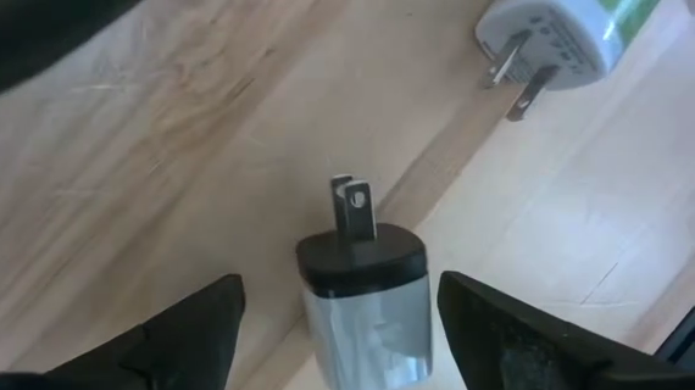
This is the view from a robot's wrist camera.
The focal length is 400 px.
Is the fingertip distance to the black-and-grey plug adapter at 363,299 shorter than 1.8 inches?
Yes.

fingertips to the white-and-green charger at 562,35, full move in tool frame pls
Right by 2.0 inches; up by 2.6 inches; forward by 0.3 inches.

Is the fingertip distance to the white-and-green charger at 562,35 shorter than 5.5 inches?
Yes.

